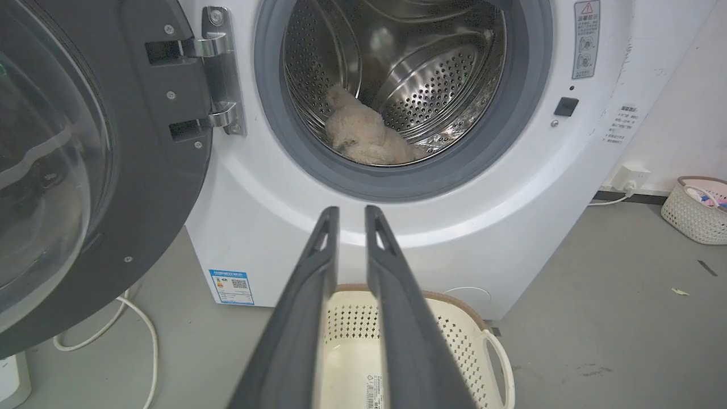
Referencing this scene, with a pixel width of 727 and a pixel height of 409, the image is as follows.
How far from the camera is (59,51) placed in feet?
0.647

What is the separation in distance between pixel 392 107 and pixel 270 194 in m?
0.446

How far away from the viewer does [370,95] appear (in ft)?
2.314

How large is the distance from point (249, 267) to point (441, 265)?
338mm

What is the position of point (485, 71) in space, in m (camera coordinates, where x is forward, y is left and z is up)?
(0.666, -0.308, 0.310)

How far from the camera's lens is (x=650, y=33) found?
265 mm

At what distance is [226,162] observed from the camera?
37.6cm

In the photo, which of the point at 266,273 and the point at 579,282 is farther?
the point at 579,282

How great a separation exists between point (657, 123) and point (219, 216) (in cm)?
134.1

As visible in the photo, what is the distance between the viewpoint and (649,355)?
1.888 feet

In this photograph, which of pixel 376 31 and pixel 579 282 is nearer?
pixel 376 31

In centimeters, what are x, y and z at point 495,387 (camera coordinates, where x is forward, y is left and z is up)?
(39.0, -19.8, -27.4)

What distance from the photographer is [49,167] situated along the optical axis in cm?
17.6

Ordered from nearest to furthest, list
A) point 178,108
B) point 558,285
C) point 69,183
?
point 69,183 < point 178,108 < point 558,285

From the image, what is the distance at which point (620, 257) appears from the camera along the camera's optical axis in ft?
2.677

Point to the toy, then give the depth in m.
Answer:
(366,136), 0.511 m

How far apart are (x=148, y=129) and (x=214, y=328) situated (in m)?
0.454

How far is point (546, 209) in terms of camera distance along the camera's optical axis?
402 mm
